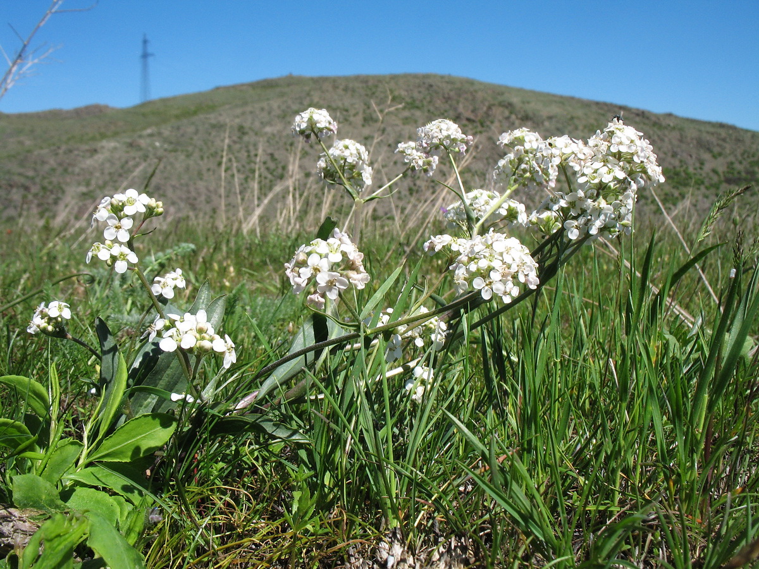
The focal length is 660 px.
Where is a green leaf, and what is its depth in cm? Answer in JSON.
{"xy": [110, 377], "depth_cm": 26.5}
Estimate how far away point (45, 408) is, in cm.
25.3
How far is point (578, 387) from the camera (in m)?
0.295
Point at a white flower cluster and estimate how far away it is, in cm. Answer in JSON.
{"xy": [599, 182], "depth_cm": 24.8}
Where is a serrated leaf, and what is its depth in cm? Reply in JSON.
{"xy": [136, 439], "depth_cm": 24.0}
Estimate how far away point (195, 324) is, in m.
0.236
